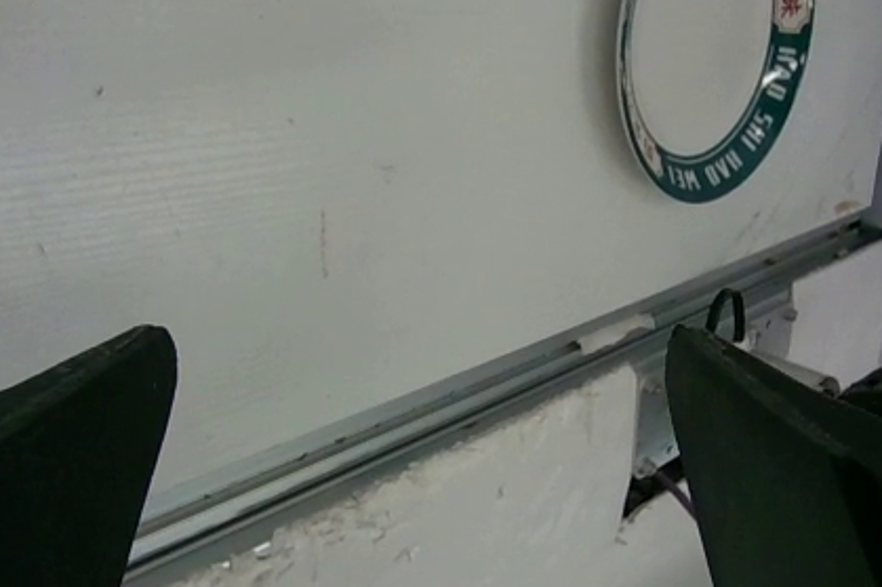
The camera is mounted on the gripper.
Aligning the TCP with the round teal-rimmed plate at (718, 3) requires a shift to the right.
Along the tool axis, the round teal-rimmed plate sits beyond the tool tip by 34.6 centimeters.
